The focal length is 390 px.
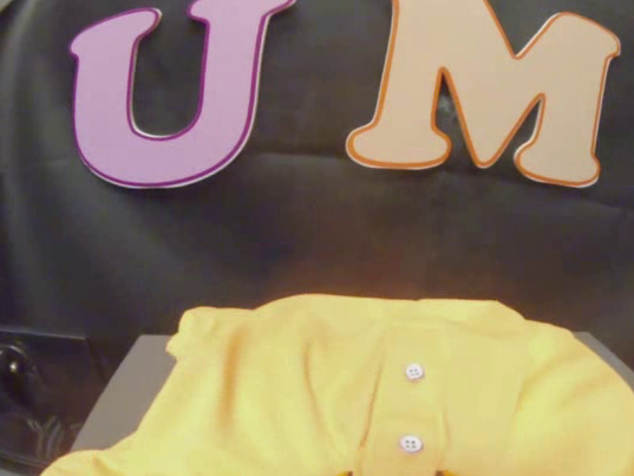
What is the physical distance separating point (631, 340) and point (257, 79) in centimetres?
74.9

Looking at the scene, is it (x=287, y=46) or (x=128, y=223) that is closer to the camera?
(x=287, y=46)

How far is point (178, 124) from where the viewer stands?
1.412ft

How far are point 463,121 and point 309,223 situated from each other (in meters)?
0.225

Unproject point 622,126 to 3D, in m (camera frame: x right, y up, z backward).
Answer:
(0.386, 0.206, -0.386)

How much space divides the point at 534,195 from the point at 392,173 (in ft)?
0.600

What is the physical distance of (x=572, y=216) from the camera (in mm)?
437

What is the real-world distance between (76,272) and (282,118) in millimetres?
369

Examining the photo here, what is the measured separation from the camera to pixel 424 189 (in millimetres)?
441

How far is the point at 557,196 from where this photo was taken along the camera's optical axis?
43.0 centimetres

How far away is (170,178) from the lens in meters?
0.450

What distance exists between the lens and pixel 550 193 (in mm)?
429

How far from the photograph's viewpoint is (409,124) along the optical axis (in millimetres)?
413

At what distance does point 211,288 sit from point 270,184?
172mm

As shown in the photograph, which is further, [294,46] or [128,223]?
[128,223]

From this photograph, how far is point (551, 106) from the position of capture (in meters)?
0.389

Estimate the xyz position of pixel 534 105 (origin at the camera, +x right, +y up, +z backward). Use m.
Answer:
(0.242, 0.200, -0.391)

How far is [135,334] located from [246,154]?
1.074ft

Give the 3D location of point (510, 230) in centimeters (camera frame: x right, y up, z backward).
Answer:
(24.2, 1.9, -45.1)

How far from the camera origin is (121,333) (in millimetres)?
512
